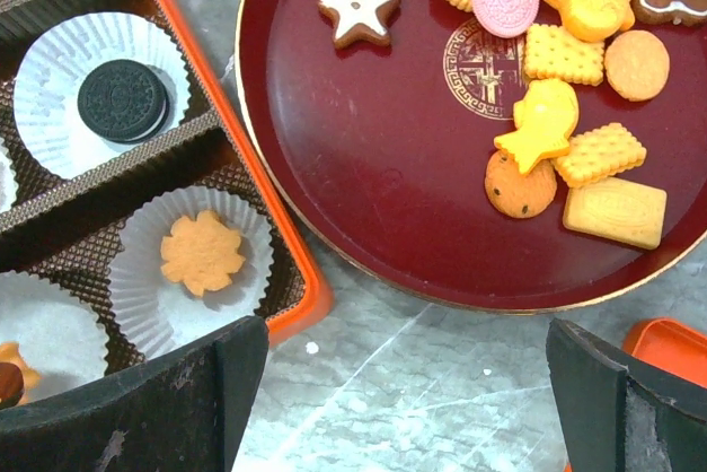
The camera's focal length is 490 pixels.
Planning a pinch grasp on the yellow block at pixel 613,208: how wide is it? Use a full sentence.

To fit around the yellow block at pixel 613,208, the fingers should spread 3.5 cm.

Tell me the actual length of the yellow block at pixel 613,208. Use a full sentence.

At full length, the yellow block at pixel 613,208 measures close to 5.6 cm.

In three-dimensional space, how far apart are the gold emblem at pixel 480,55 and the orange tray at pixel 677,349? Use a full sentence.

The actual distance between the gold emblem at pixel 480,55 and the orange tray at pixel 677,349 is close to 20.6 cm.

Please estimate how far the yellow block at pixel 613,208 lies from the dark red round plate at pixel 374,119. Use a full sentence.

The yellow block at pixel 613,208 and the dark red round plate at pixel 374,119 are 14.6 cm apart.

